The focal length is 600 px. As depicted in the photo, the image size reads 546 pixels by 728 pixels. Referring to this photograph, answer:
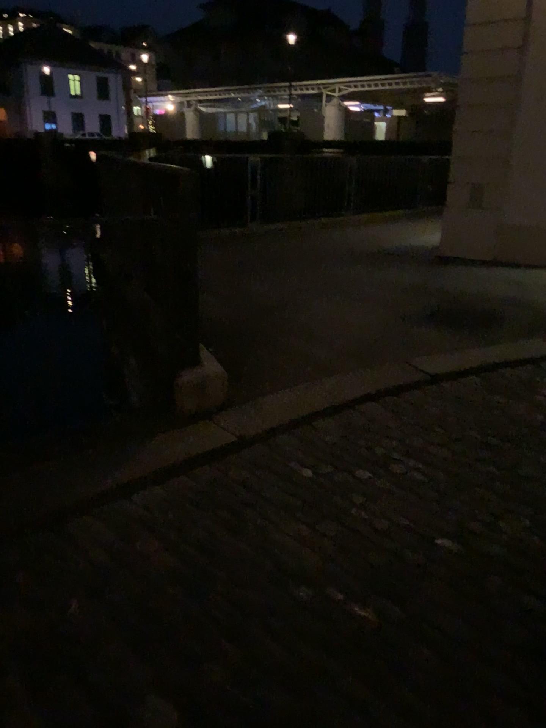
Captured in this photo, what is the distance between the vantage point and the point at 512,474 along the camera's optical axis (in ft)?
8.47

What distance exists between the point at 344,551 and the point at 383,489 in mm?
480

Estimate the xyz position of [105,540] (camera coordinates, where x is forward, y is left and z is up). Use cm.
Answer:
(219, 61, -67)

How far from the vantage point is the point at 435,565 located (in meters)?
2.02

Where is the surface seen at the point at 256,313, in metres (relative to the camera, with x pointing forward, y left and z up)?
(4.84, 0.13, 0.35)

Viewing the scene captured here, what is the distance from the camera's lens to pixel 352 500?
7.99 ft

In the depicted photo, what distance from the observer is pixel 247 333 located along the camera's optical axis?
4363mm

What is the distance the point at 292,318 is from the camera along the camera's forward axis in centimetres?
471

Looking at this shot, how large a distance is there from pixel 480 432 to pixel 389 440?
468 mm

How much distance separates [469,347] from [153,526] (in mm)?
2722

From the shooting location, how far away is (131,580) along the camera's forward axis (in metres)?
1.97

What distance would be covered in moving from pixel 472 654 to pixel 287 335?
288cm

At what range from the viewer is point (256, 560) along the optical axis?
6.77ft

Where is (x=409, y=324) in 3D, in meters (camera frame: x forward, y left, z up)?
(4.63, -1.06, 0.24)

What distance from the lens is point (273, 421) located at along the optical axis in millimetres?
3127

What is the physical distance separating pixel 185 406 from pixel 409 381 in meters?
1.37

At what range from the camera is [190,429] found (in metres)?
2.99
